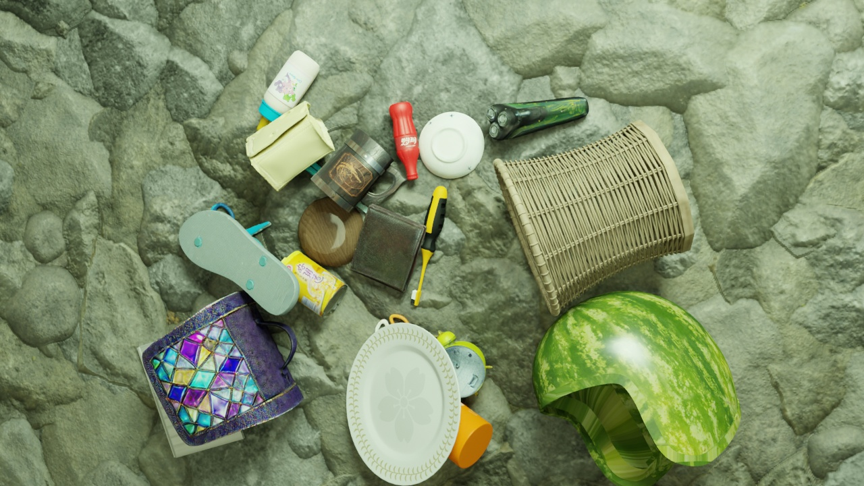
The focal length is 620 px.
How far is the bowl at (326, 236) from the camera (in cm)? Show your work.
Edge pixels: (340, 207), (315, 261)
True size ≈ 9.7 cm
Size in the image = √((340 - 315)² + (261 - 207)²) = 60 px
Distance from the camera = focal length × true size / size in the image = 620 × 9.7 / 60 = 100.2 cm
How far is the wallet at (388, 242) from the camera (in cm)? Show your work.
Edge pixels: (400, 214), (376, 281)
True size ≈ 11.2 cm
Size in the image = √((400 - 376)² + (281 - 214)²) = 71 px
Distance from the camera = focal length × true size / size in the image = 620 × 11.2 / 71 = 97.8 cm
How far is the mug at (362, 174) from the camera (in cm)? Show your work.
Edge pixels: (383, 148), (333, 201)
True size ≈ 11.4 cm
Size in the image = √((383 - 333)² + (201 - 148)²) = 73 px
Distance from the camera = focal length × true size / size in the image = 620 × 11.4 / 73 = 96.8 cm
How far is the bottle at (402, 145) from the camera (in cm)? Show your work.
Edge pixels: (399, 102), (413, 180)
True size ≈ 12.3 cm
Size in the image = √((413 - 399)² + (180 - 102)²) = 79 px
Distance from the camera = focal length × true size / size in the image = 620 × 12.3 / 79 = 96.5 cm
